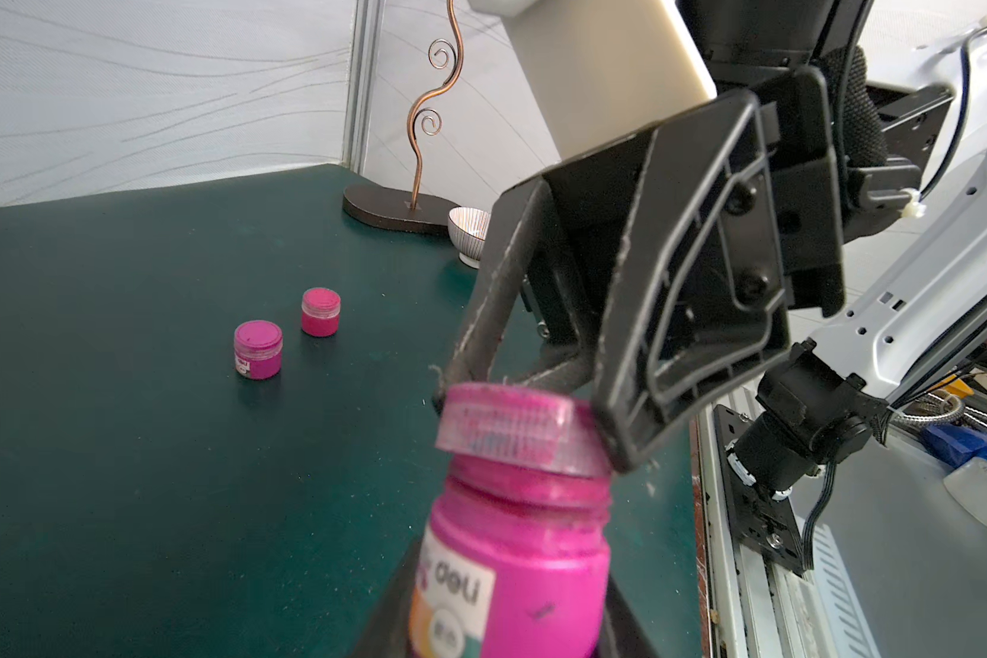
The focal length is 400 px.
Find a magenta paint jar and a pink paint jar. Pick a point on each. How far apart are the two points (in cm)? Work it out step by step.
Magenta paint jar: at (510, 588), depth ≈ 5.9 cm
Pink paint jar: at (258, 341), depth ≈ 31.2 cm
Offset in the image plane ≈ 19.7 cm
Depth offset = 31.2 − 5.9 = 25.3 cm
Total distance = √(offset in the image plane² + depth offset²) = √(19.7² + 25.3²) = 32.1 cm
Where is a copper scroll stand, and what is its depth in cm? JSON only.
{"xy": [400, 210], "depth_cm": 63.6}
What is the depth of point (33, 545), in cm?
20.3
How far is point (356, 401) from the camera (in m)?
0.34
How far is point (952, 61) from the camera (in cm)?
22.7
